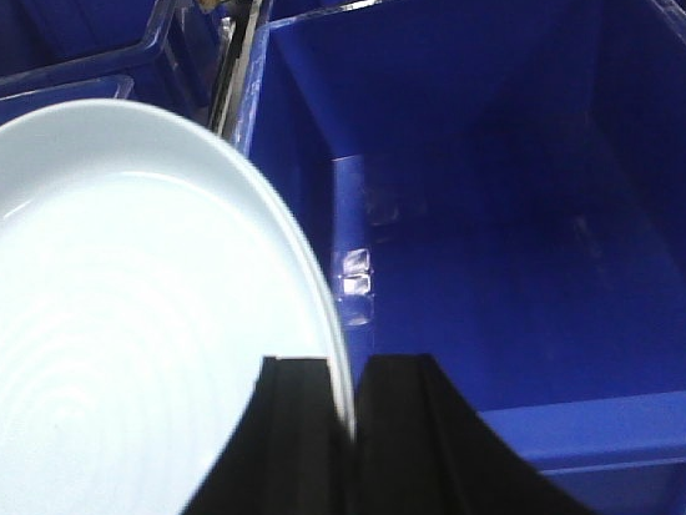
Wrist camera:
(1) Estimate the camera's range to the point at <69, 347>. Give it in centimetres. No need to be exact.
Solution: approximately 16 cm
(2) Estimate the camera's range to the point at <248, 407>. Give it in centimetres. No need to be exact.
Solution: approximately 10 cm
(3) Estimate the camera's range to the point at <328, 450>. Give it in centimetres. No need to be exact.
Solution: approximately 9 cm
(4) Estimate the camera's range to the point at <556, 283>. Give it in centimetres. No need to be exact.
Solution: approximately 52 cm
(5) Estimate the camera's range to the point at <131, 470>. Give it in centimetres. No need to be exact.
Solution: approximately 15 cm
